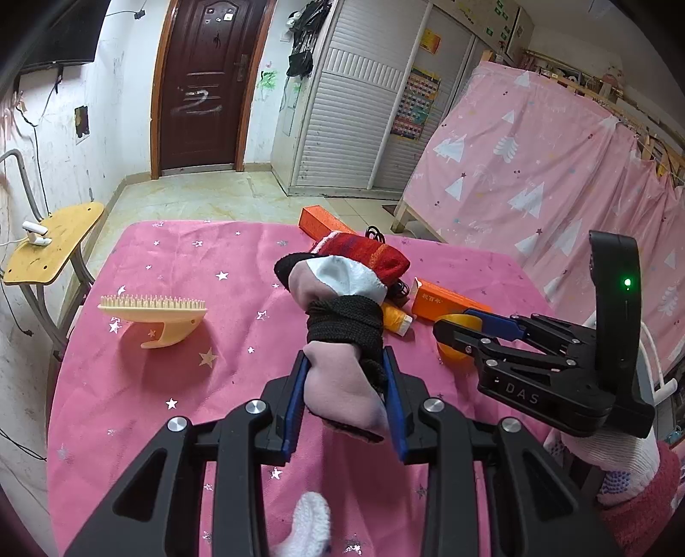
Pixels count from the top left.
<question>What distance separates the spot at pixel (x=247, y=261) from the spot at pixel (x=206, y=228), in cm?</question>
<answer>6.8 cm</answer>
<question>For the spot at pixel (x=556, y=194) and the spot at pixel (x=508, y=310), whose distance to the camera is larger?</question>
<answer>The spot at pixel (x=556, y=194)</answer>
<question>Find the distance between the spot at pixel (x=270, y=443) and the camera. (in cm)</question>
<answer>6.4 cm</answer>
<question>Checking: how far is the spot at pixel (x=307, y=174) from my camera right now, in cm?</question>
<answer>190.4 cm</answer>
<question>What is the true 3D distance from the spot at pixel (x=141, y=153) to the spot at pixel (x=270, y=443), in cm?</question>
<answer>260.2 cm</answer>
<question>What depth would a depth sensor at the camera report for the spot at pixel (x=206, y=228), in cm?</question>
<answer>23.8 cm</answer>
